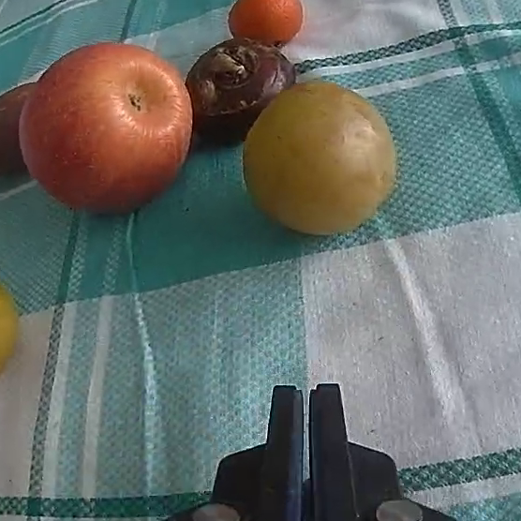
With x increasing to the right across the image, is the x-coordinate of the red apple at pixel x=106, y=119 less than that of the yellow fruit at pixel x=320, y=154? yes
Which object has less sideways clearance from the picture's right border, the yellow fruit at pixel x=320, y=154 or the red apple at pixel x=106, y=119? the yellow fruit
